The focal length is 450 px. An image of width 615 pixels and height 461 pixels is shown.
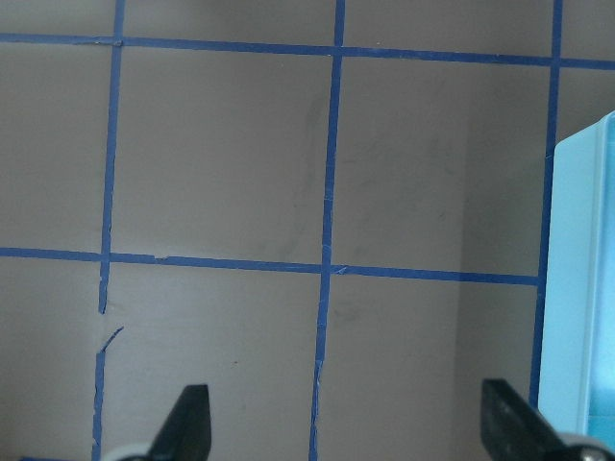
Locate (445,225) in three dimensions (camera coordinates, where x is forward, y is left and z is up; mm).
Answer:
(489, -148, 6)

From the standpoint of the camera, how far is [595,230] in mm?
393

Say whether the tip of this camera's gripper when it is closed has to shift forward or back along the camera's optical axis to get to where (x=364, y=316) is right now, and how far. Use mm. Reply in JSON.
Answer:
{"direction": "forward", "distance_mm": 332}

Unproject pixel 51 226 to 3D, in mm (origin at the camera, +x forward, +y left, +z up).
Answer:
(497, 287, 5)

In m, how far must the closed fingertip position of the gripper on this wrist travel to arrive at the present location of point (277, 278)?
0.337

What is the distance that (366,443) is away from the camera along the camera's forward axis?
0.495m

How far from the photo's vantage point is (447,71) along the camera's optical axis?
19.09 inches

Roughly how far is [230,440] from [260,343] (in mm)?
114

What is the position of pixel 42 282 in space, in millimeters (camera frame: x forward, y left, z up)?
(498, 298, -58)

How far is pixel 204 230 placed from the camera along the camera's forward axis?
19.43 inches

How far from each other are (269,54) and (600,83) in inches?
14.20

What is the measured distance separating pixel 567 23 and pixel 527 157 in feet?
0.499

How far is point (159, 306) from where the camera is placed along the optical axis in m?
0.496

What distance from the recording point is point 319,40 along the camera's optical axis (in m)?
0.487

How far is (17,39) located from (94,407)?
42.0cm

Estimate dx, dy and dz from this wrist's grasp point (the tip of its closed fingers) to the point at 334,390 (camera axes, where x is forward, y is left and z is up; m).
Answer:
(0.334, -0.016, -0.119)

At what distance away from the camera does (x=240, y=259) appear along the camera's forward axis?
1.620ft

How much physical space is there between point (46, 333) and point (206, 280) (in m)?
0.190

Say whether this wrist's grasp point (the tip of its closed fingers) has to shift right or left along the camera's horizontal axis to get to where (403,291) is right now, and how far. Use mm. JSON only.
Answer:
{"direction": "right", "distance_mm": 91}

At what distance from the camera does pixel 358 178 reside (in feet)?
1.605

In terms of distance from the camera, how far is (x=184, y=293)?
496mm

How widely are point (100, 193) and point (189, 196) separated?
10.0 centimetres
